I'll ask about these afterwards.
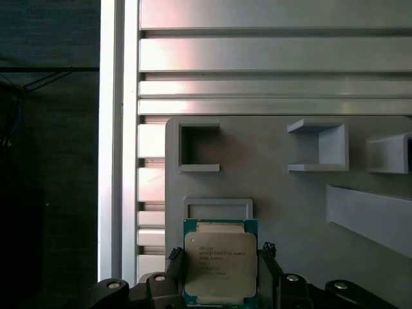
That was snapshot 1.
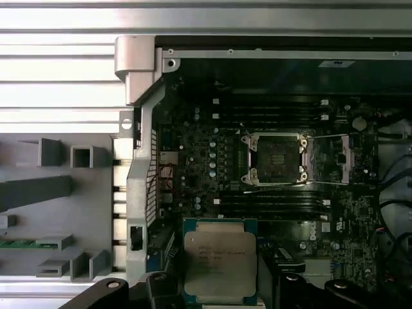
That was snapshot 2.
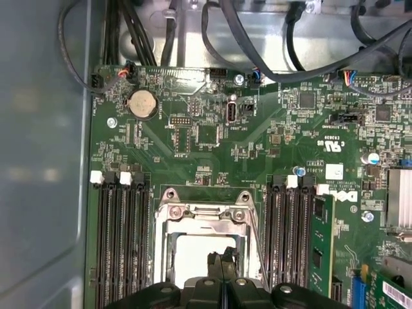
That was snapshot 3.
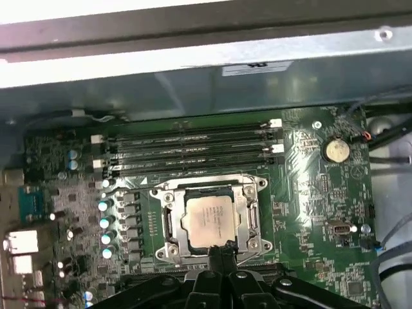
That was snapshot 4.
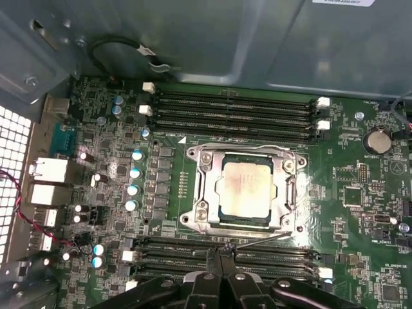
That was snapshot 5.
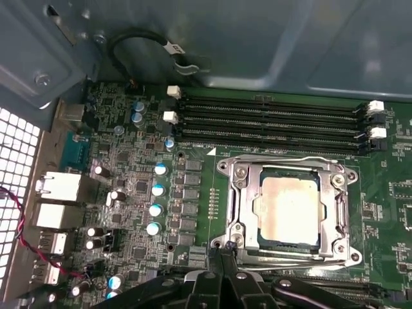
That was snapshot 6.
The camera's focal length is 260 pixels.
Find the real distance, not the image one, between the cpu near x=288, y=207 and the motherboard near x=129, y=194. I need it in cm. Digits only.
11.3
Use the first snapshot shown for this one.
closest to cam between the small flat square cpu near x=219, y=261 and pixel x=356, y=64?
small flat square cpu near x=219, y=261
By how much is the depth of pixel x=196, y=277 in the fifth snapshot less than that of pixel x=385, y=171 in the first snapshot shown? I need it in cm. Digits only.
9.2
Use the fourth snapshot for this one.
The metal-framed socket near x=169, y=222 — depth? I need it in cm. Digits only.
22.2
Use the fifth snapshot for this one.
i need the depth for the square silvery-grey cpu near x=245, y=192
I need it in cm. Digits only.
20.8
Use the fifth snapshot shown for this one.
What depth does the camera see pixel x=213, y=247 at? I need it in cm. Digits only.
20.6
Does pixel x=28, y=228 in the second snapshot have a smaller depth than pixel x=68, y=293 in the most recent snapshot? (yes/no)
No
